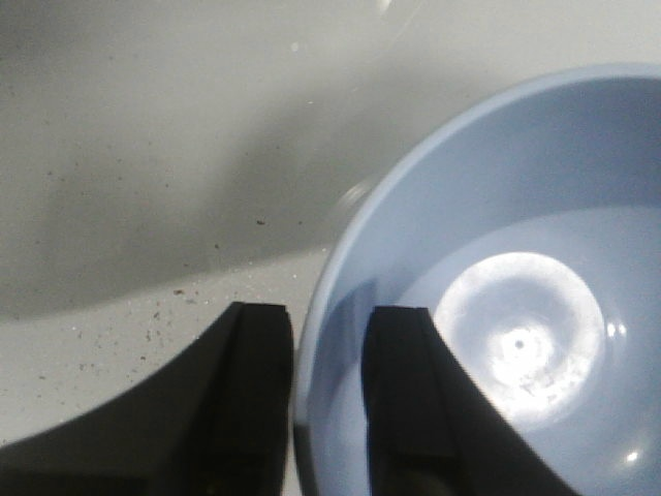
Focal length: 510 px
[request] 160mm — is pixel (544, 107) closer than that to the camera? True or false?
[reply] true
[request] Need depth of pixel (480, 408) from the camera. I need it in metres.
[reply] about 0.081m
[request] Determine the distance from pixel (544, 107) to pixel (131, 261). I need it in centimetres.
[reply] about 12.0cm
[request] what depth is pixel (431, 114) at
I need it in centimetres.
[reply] about 15.9cm
